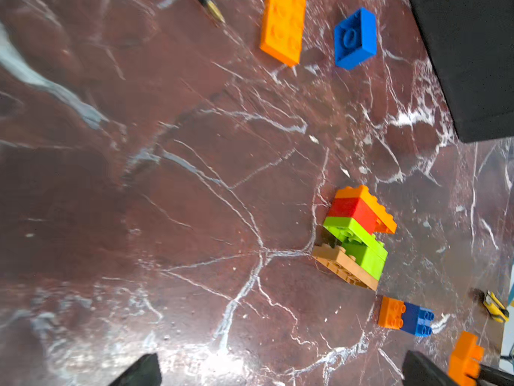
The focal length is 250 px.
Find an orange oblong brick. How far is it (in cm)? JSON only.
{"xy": [465, 368], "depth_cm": 17.7}
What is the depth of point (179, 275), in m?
0.164
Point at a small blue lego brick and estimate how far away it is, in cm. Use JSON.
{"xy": [355, 32], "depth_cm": 22.2}
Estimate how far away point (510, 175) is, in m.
0.583
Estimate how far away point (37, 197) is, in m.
0.124
